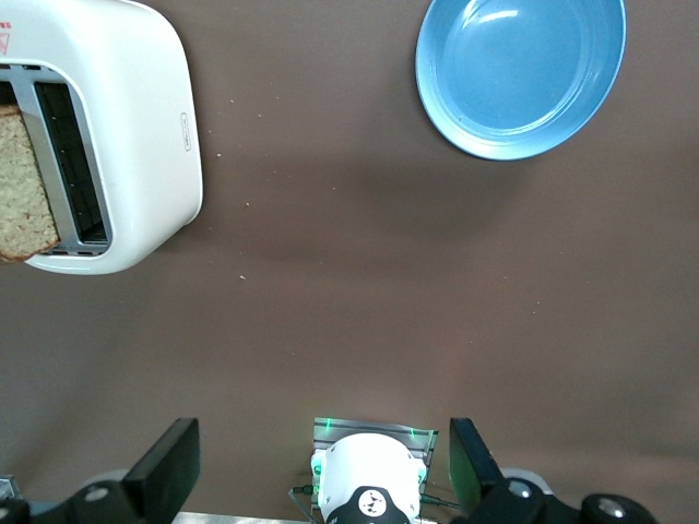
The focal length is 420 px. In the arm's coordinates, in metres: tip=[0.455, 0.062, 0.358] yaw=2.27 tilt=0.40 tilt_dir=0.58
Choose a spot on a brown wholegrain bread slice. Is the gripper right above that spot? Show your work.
Brown wholegrain bread slice: pixel (27, 228)
Spot straight below the gripper: (358, 172)
Offset right in the picture ≈ -0.253 m
Offset up in the picture ≈ 0.010 m (as if seen from straight overhead; perspective puts the point's pixel below the landing spot)
Picture right, in the arm's axes = (cos(yaw), sin(yaw)) = (cos(2.27), sin(2.27)) = (-0.644, 0.765)
Picture up, in the arm's axes = (-sin(yaw), cos(yaw)) = (-0.765, -0.644)
Move = offset right × picture right + offset up × picture up = -0.253 × (-0.644, 0.765) + 0.010 × (-0.765, -0.644) = (0.155, -0.200) m
Goal = tip + move = (0.455, 0.062) + (0.155, -0.200) = (0.610, -0.138) m
Distance to move = √(0.155² + (-0.200)²) = 0.253 m
Lined up (within 0.02 m)? 0.253 ≥ 0.02, so no
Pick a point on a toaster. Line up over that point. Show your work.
Toaster: pixel (95, 73)
Spot straight below the gripper: (358, 172)
Offset right in the picture ≈ -0.183 m
Offset up in the picture ≈ 0.118 m
Picture right, in the arm's axes = (cos(yaw), sin(yaw)) = (cos(2.27), sin(2.27)) = (-0.644, 0.765)
Picture up, in the arm's axes = (-sin(yaw), cos(yaw)) = (-0.765, -0.644)
Move = offset right × picture right + offset up × picture up = -0.183 × (-0.644, 0.765) + 0.118 × (-0.765, -0.644) = (0.028, -0.216) m
Goal = tip + move = (0.455, 0.062) + (0.028, -0.216) = (0.483, -0.154) m
Distance to move = √(0.028² + (-0.216)²) = 0.218 m
Lined up already (within 0.02 m)? 0.218 ≥ 0.02, so no
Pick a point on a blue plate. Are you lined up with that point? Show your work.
Blue plate: pixel (516, 73)
Spot straight below the gripper: (358, 172)
Offset right in the picture ≈ 0.164 m
Offset up in the picture ≈ 0.102 m
Picture right, in the arm's axes = (cos(yaw), sin(yaw)) = (cos(2.27), sin(2.27)) = (-0.644, 0.765)
Picture up, in the arm's axes = (-sin(yaw), cos(yaw)) = (-0.765, -0.644)
Move = offset right × picture right + offset up × picture up = 0.164 × (-0.644, 0.765) + 0.102 × (-0.765, -0.644) = (-0.184, 0.060) m
Goal = tip + move = (0.455, 0.062) + (-0.184, 0.060) = (0.271, 0.122) m
Distance to move = √((-0.184)² + 0.060²) = 0.194 m
Lined up (within 0.02 m)? 0.194 ≥ 0.02, so no
